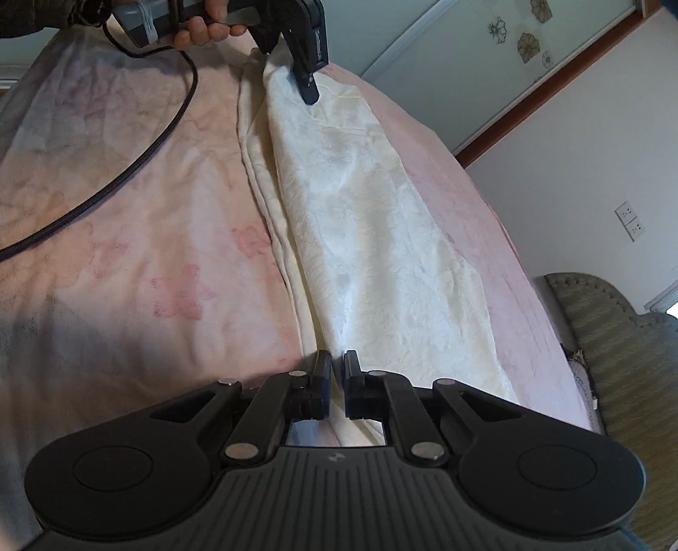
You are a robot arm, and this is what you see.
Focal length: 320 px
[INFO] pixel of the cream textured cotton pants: column 373, row 237
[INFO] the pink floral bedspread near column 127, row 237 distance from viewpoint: 121 millimetres.
